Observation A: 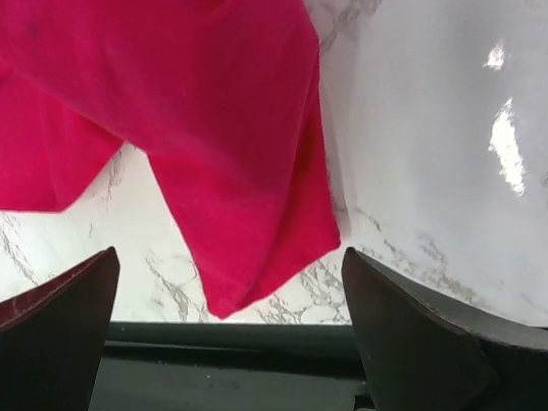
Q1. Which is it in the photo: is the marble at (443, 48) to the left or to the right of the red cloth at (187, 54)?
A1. right

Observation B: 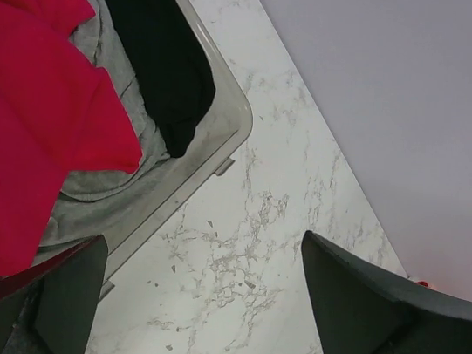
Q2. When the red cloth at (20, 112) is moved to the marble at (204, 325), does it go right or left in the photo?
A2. right

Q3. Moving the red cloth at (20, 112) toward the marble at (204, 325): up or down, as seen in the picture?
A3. down

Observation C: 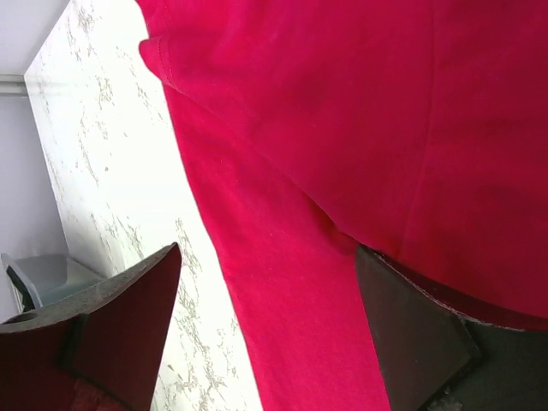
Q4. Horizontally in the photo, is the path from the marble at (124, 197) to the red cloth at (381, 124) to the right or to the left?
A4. right

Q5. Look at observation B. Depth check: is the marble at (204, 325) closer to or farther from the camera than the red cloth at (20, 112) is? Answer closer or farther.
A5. farther

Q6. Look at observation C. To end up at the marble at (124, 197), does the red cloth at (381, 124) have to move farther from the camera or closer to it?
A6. farther

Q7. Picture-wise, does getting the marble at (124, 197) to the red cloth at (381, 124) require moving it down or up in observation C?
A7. up

